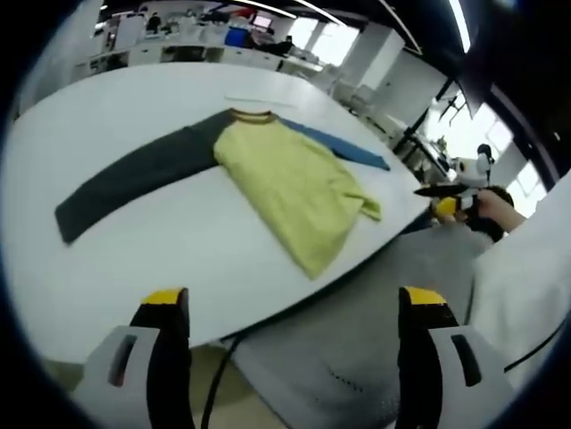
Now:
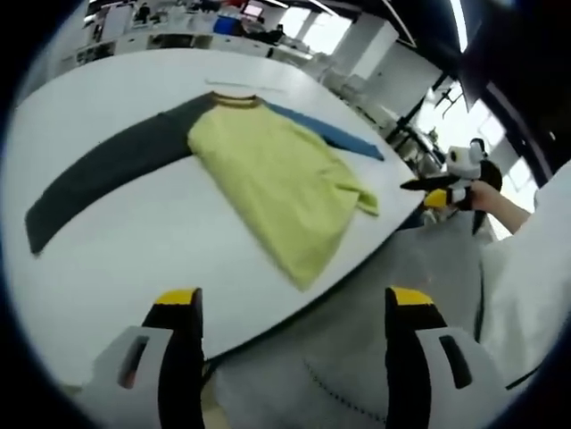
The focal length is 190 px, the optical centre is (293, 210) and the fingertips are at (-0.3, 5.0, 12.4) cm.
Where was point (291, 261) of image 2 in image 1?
[304, 256]
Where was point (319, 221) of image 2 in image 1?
[328, 224]
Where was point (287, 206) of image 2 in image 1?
[301, 212]
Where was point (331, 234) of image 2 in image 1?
[336, 235]
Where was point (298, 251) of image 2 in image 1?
[309, 248]
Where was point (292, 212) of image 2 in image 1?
[304, 216]
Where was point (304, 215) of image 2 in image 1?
[315, 219]
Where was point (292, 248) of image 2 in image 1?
[304, 246]
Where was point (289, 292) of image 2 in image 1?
[300, 281]
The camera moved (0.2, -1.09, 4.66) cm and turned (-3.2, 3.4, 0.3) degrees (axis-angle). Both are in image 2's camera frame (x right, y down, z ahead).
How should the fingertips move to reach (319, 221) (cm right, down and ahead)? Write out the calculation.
Match in image 1: (328, 224)
Lens distortion: small
Without the rotation = (328, 224) rotated by (3.2, -3.4, -0.3) degrees = (316, 213)
Parallax in y = 213 - 221 = -8 px, too small to triangulate
Depth ≈ 25.8 cm
Right of the camera = (x - centre x) · depth / focal length = (319 - 293) · 25.8 / 190 = 3.5 cm
Down from the camera = (y - centre y) · depth / focal length = (221 - 210) · 25.8 / 190 = 1.5 cm
Offset = (right, down, depth) - fingertips = (3.5, 1.5, 25.8) - (-0.3, 5.0, 12.4) = (3.8, -3.5, 13.4) cm
Between the fingers? no
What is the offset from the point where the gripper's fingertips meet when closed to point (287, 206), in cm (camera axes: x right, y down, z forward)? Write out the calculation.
Match in image 1: (301, 212)
Lens distortion: small
Without the rotation = (301, 212) rotated by (3.2, -3.4, -0.3) degrees = (290, 201)
Parallax in y = 201 - 206 = -5 px, too small to triangulate
Depth ≈ 25.1 cm
Right of the camera = (x - centre x) · depth / focal length = (287 - 293) · 25.1 / 190 = -0.8 cm
Down from the camera = (y - centre y) · depth / focal length = (206 - 210) · 25.1 / 190 = -0.5 cm
Offset = (right, down, depth) - fingertips = (-0.8, -0.5, 25.1) - (-0.3, 5.0, 12.4) = (-0.5, -5.5, 12.7) cm
Between the fingers? no
